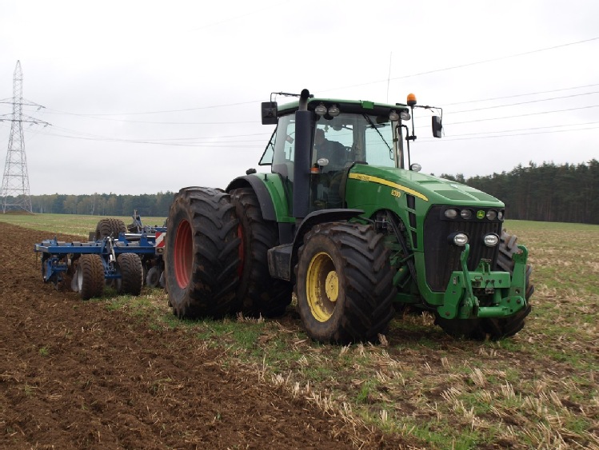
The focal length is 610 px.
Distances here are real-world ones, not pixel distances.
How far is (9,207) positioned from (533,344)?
7701 cm

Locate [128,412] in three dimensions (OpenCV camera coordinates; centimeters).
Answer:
(-119, 130, 421)

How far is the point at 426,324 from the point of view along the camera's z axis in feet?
24.7

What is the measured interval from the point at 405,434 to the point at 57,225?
3951 cm

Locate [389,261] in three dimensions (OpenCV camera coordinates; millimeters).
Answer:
(880, 358, 5906)

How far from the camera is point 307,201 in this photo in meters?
7.12

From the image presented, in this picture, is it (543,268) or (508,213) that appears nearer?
(543,268)

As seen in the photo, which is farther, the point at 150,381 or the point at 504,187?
the point at 504,187

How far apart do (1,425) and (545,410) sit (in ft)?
11.8

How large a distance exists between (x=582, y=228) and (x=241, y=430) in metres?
56.0

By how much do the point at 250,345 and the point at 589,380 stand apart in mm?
3150

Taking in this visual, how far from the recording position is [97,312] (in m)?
8.18

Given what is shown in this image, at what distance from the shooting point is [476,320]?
6.44 metres

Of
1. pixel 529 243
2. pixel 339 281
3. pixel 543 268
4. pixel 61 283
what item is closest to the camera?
pixel 339 281

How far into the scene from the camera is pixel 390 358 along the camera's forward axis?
220 inches

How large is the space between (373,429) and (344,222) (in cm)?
280

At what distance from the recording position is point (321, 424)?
4000 millimetres

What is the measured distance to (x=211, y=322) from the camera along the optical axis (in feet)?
24.7

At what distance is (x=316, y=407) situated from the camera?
4.32m

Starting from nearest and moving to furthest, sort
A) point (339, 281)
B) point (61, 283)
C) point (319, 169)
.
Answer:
1. point (339, 281)
2. point (319, 169)
3. point (61, 283)

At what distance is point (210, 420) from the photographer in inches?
159

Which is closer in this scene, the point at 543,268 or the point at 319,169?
the point at 319,169

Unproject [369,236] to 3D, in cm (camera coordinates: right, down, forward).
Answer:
(68, 11, 595)
